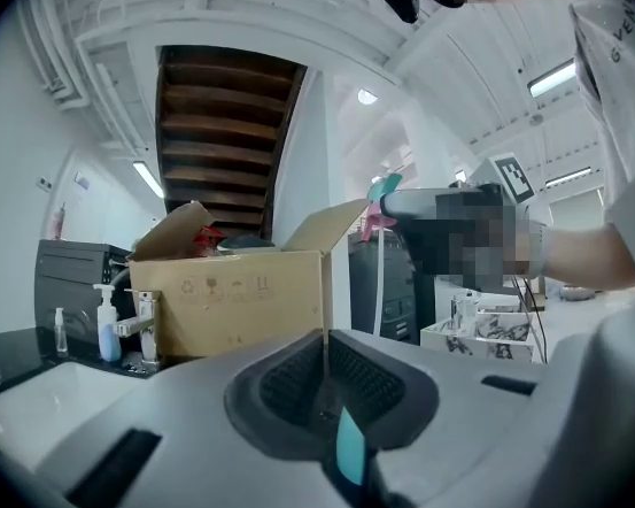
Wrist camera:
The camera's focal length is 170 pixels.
In terms of distance from the camera, does the spot at pixel [252, 105] exceed the spot at pixel [239, 210]? Yes or no?

no

Are the camera and the spot at pixel [388, 100] more than 300 centimetres apart? Yes or no?

no

From the camera's point of view, which is nearer: the spot at pixel [467, 151] or the spot at pixel [213, 135]?

the spot at pixel [213, 135]

Camera-to-spot at pixel [370, 260] range? No need to be exact. Write numbers in words.

ninety-six centimetres

Work out how far the spot at pixel [260, 294] is from the camera's viewpoint. No need to be exact. Write numbers in words.

forty-two centimetres

What's the distance between the spot at pixel [260, 294] and the spot at pixel [239, 210]? No need to be exact. Write numbers in words.

two hundred four centimetres

Between the spot at pixel [467, 151] and the spot at pixel [252, 105], how far is it? No need to be exact. Write numbers in words.

two hundred seventy-two centimetres

need distance the spot at pixel [213, 135] to the spot at pixel [388, 100]
No need to be exact. Write numbers in words.

one hundred seventy-four centimetres

